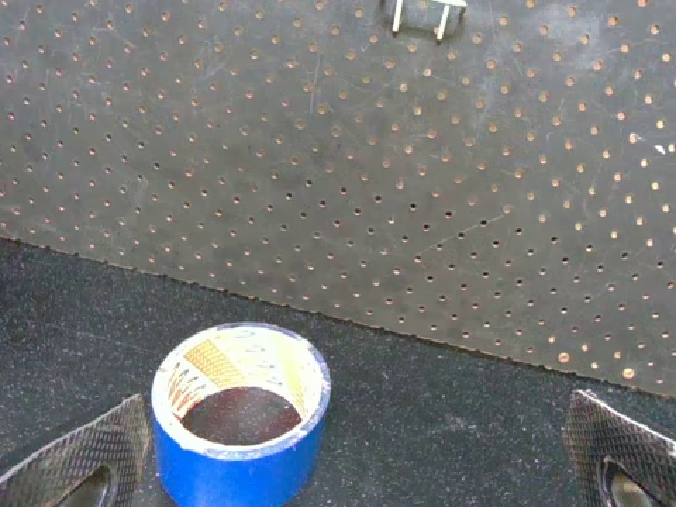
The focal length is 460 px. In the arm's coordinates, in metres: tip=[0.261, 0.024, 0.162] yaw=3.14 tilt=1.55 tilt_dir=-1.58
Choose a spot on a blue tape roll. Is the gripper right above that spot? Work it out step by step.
Blue tape roll: pixel (241, 414)
Spot straight below the gripper: below the image
Error right in the image ≈ -0.044 m
Error up in the image ≈ 0.121 m
Image right, in the arm's axes = (cos(yaw), sin(yaw)) = (cos(3.14), sin(3.14)) = (-1.000, 0.002)
Image up, in the arm's axes = (-sin(yaw), cos(yaw)) = (-0.002, -1.000)
Move = error right * image right + error up * image up = -0.044 * (-1.000, 0.002) + 0.121 * (-0.002, -1.000) = (0.044, -0.121) m
New position = tip + move = (0.261, 0.024) + (0.044, -0.121) = (0.305, -0.097) m
Distance to move = sqrt(0.044^2 + (-0.121)^2) = 0.129 m
Lined up (within 0.02 m)? 0.129 >= 0.02, so no
